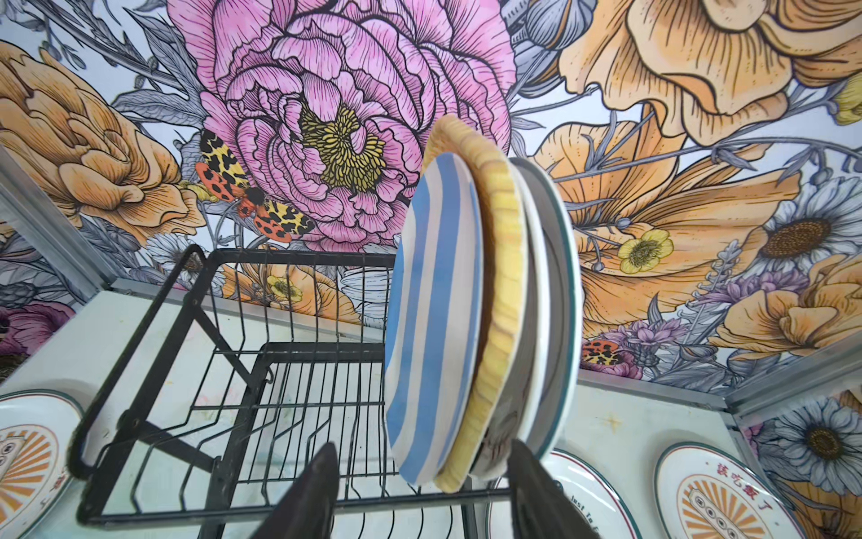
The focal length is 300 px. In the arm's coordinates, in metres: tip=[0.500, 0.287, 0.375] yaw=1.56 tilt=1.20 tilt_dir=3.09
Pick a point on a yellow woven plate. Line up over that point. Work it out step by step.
Yellow woven plate: pixel (453, 137)
Going straight down, the gripper lands at: (398, 513)
Offset right in the picture ≈ 0.016 m
Offset up in the picture ≈ 0.145 m
Picture right, in the arm's axes = (cos(yaw), sin(yaw)) = (cos(1.56), sin(1.56)) = (0.011, 1.000)
Picture up, in the arm's axes = (-sin(yaw), cos(yaw)) = (-1.000, 0.011)
Move = offset right × picture right + offset up × picture up = 0.016 × (0.011, 1.000) + 0.145 × (-1.000, 0.011) = (-0.145, 0.018) m
Target = tip + move = (0.500, 0.287) + (-0.145, 0.018) = (0.355, 0.305) m
Distance to move = √((-0.145)² + 0.018²) = 0.146 m
Lined up to begin with (within 0.02 m)? 0.146 ≥ 0.02, so no
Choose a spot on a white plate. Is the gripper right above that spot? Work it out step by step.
White plate: pixel (564, 270)
Going straight down, the gripper lands at: (398, 513)
Offset right in the picture ≈ 0.060 m
Offset up in the picture ≈ 0.065 m
Picture right, in the arm's axes = (cos(yaw), sin(yaw)) = (cos(1.56), sin(1.56)) = (0.011, 1.000)
Picture up, in the arm's axes = (-sin(yaw), cos(yaw)) = (-1.000, 0.011)
Move = offset right × picture right + offset up × picture up = 0.060 × (0.011, 1.000) + 0.065 × (-1.000, 0.011) = (-0.064, 0.061) m
Target = tip + move = (0.500, 0.287) + (-0.064, 0.061) = (0.436, 0.348) m
Distance to move = √((-0.064)² + 0.061²) = 0.088 m
Lined up (within 0.02 m)? 0.088 ≥ 0.02, so no
